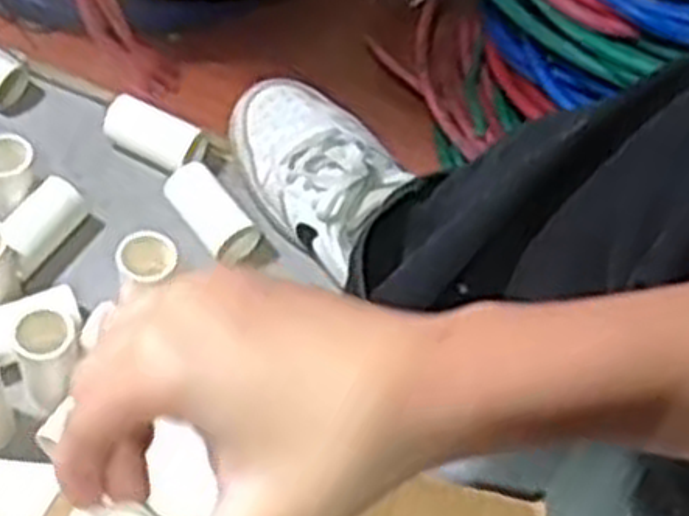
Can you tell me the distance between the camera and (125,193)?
79.1 centimetres

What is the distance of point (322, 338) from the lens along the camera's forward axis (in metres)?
0.282

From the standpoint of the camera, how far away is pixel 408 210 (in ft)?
2.031

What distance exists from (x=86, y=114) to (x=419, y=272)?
1.297 ft

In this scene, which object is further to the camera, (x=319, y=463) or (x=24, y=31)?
(x=24, y=31)

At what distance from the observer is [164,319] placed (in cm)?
28.1

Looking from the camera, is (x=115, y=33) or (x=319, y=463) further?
(x=115, y=33)

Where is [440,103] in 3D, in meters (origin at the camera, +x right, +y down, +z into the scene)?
(0.066, -0.107, 0.805)

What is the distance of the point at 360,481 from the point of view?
27.2cm

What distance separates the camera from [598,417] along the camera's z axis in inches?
11.07

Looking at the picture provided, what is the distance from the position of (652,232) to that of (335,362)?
164 millimetres

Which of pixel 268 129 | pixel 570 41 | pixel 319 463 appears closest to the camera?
pixel 319 463

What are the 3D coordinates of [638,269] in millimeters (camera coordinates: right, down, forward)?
(100, 4, 396)

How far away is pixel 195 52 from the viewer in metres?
0.854

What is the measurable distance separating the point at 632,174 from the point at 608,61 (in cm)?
23.6

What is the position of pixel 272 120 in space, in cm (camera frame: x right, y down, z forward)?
(-4.9, -9.2, 77.1)

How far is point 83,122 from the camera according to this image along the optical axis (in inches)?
32.70

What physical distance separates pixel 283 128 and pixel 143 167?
113 millimetres

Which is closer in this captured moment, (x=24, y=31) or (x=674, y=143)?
(x=674, y=143)

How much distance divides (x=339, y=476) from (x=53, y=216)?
0.515 metres

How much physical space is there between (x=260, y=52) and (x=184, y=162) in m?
0.112

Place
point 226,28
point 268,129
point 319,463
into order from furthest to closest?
point 226,28
point 268,129
point 319,463

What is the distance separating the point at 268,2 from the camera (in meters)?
0.843
